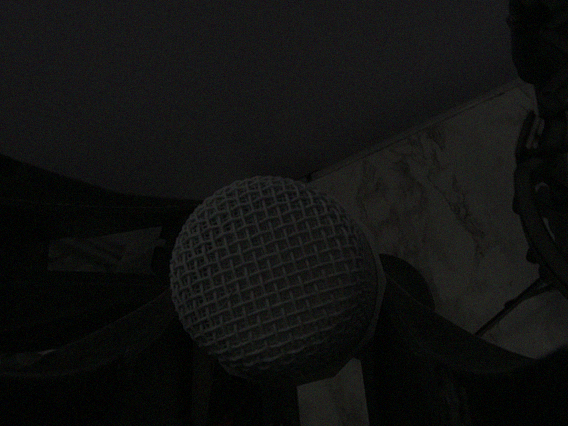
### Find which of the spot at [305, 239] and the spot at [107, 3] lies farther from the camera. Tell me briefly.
The spot at [107, 3], by depth.

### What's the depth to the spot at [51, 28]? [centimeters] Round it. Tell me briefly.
Around 44 cm.

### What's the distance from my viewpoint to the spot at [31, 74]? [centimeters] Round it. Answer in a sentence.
I'd say 48 cm.

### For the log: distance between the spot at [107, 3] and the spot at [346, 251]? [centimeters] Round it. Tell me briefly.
43 cm

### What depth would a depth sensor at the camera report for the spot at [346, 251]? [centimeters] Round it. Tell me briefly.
About 10 cm from the camera.

